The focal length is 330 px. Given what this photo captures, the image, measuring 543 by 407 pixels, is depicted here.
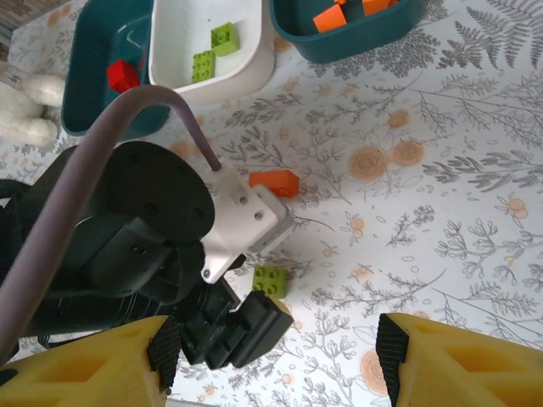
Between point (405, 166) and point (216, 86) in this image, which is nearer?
point (405, 166)

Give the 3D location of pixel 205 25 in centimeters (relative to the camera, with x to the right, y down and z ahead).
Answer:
(-10.1, -26.5, 48.8)

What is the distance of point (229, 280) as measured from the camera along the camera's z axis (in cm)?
38.8

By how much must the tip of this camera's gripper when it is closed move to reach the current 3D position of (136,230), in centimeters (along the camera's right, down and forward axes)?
(-5.6, -2.5, 3.8)

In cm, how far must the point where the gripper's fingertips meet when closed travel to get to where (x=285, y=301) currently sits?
27.1

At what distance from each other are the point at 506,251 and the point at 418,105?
0.529 ft

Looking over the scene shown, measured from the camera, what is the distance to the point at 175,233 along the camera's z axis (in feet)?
0.460

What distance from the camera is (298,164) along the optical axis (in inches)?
15.05

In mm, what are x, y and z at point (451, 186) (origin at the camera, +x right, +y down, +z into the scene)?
(168, -15, 311)

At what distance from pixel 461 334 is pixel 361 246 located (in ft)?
0.866

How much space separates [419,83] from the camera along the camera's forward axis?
0.343 meters

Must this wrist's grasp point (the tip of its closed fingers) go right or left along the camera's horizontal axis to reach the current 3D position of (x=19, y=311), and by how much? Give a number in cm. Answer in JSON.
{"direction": "left", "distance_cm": 5.2}

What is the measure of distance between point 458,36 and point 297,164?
21.2cm

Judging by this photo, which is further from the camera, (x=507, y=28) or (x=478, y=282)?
(x=507, y=28)

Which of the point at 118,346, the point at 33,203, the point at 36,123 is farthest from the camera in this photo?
the point at 36,123

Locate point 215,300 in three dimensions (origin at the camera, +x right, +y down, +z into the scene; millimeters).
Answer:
(-42, 70, 236)

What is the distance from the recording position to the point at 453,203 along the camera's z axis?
1.008 ft

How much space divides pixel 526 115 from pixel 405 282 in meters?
0.187

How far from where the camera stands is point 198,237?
150 mm

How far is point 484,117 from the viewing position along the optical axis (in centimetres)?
31.1

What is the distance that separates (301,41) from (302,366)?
1.087ft

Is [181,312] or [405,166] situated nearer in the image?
[181,312]

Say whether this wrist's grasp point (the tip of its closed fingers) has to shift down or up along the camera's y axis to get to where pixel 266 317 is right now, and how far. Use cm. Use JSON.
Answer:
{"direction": "down", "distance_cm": 4.8}

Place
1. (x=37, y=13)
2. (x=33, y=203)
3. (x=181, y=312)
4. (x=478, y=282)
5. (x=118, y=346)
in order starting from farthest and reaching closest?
(x=37, y=13) > (x=478, y=282) > (x=181, y=312) > (x=33, y=203) > (x=118, y=346)

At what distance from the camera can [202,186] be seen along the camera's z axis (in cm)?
17.3

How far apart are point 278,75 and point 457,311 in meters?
0.328

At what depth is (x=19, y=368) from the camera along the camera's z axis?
0.063 m
